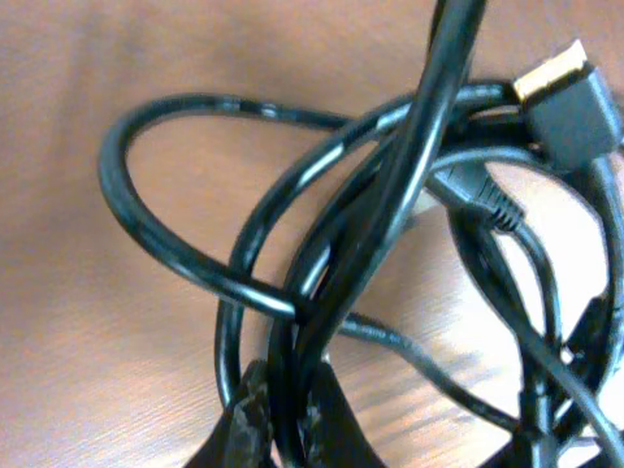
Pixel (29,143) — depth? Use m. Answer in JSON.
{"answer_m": 0.193}
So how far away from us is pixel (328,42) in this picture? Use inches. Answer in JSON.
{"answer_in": 7.6}
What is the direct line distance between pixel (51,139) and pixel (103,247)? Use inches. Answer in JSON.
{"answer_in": 2.2}
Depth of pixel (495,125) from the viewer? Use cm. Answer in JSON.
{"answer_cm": 10.7}
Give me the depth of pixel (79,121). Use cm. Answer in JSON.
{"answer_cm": 19.3}
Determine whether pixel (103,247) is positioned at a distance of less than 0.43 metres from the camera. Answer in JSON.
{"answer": true}
